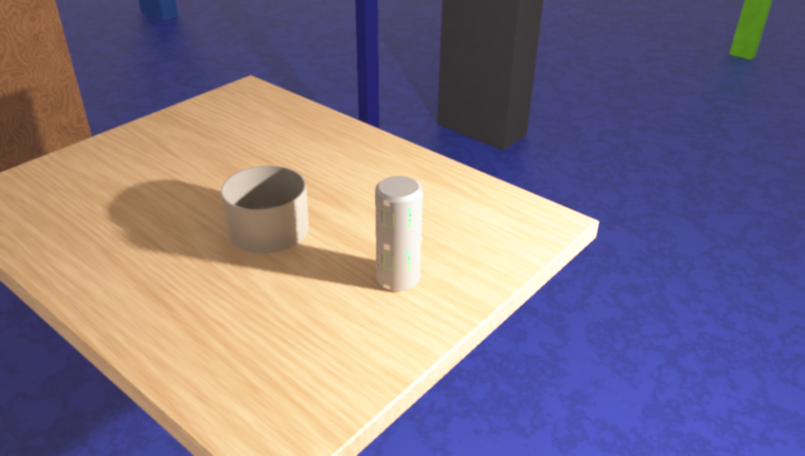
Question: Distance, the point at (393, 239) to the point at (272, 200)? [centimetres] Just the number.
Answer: 26

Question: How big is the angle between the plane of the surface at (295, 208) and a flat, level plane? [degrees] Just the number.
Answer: 90

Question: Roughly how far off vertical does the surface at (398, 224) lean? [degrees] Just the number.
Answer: 0

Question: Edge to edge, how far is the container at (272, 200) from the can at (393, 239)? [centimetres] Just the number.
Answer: 12

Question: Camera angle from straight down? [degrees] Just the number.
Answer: 55

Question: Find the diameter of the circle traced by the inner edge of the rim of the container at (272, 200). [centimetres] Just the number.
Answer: 10

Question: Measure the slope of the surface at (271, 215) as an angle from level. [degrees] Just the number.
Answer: 90

